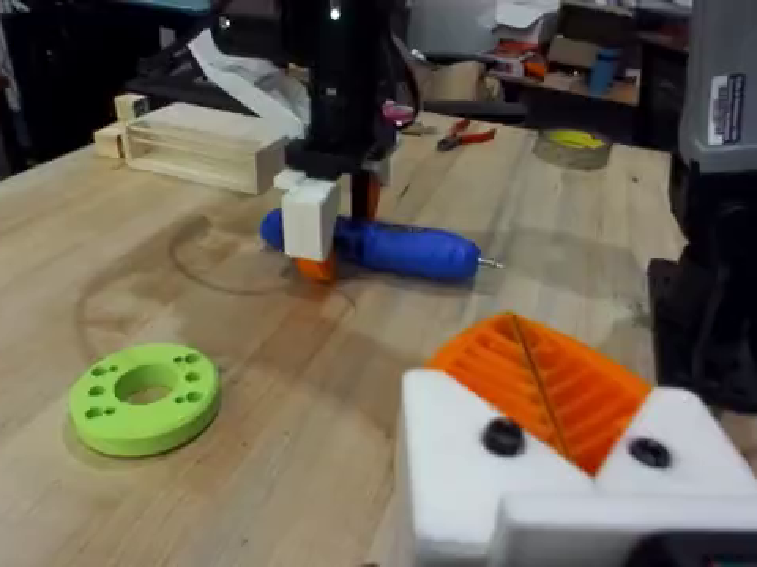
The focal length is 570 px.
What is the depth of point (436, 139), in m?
0.865
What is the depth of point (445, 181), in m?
0.731
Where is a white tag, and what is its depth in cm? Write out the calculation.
Location: (724, 107)
Endpoints: (723, 144), (729, 74)
Size in pixels = sqrt((729 - 723)**2 + (144 - 74)**2) = 70 px
Actual size ~ 4.4 cm
Distance from the camera = focal length * actual size / size in pixels = 570 * 4.4 / 70 = 35.8 cm
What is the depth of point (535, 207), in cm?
68.3
